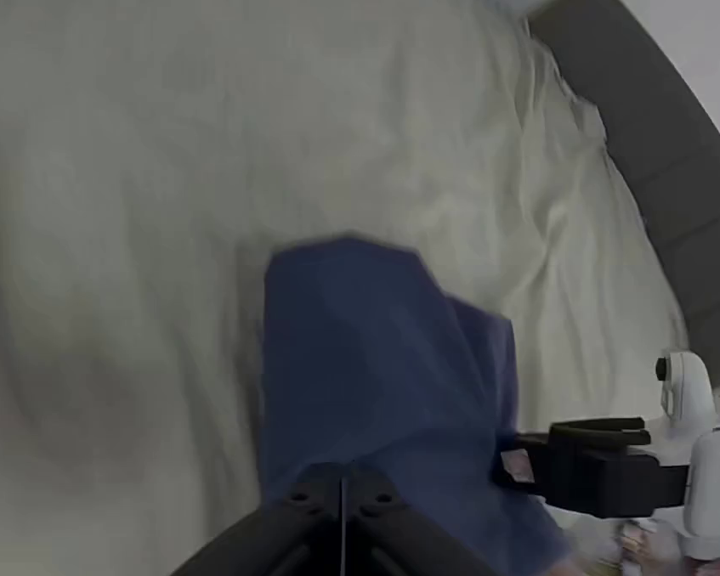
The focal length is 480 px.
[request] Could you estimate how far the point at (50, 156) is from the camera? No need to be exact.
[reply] About 17 cm.
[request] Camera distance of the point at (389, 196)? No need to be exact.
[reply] About 34 cm.
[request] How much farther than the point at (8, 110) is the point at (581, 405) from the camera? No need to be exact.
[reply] About 28 cm.
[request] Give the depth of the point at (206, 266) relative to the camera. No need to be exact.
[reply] About 21 cm.
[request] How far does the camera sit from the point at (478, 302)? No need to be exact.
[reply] About 37 cm.
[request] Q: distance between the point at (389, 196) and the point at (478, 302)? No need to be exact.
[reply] About 11 cm.
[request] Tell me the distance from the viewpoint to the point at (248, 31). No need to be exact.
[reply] About 30 cm.
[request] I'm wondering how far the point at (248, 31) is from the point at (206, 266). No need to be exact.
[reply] About 20 cm.
